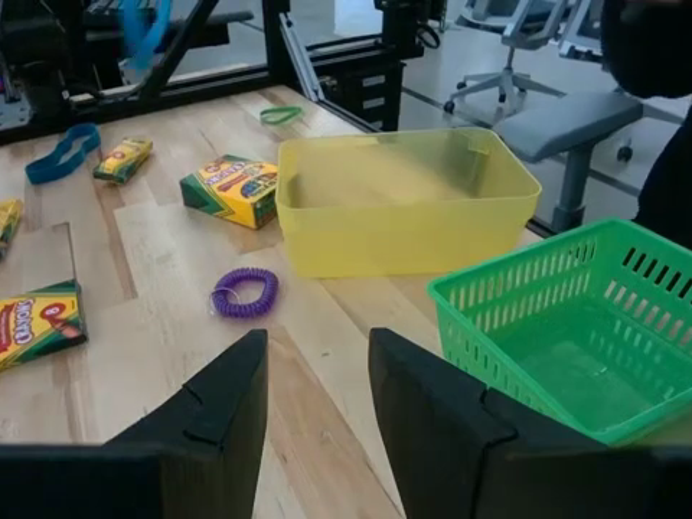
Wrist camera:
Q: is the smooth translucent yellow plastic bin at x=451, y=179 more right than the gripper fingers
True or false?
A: True
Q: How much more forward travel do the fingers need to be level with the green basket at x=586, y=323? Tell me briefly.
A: Around 7.1 inches to go.
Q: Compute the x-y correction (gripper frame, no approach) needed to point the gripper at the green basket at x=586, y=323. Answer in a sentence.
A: The gripper should go 7.7 inches to the right and 3.4 inches down.
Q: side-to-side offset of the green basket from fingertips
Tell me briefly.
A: Around 7.7 inches to the right.
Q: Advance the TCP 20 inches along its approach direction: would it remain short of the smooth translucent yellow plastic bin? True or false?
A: False
